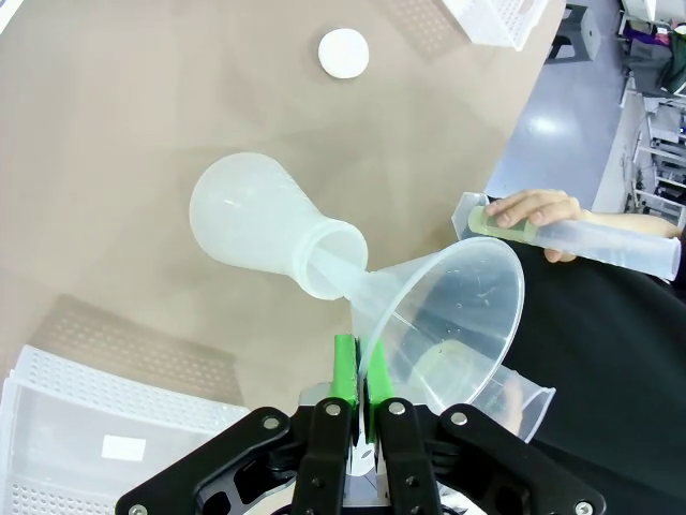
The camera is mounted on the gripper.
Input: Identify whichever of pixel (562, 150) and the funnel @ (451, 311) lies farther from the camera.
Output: Given pixel (562, 150) and the funnel @ (451, 311), the farther one from the lens is pixel (562, 150).
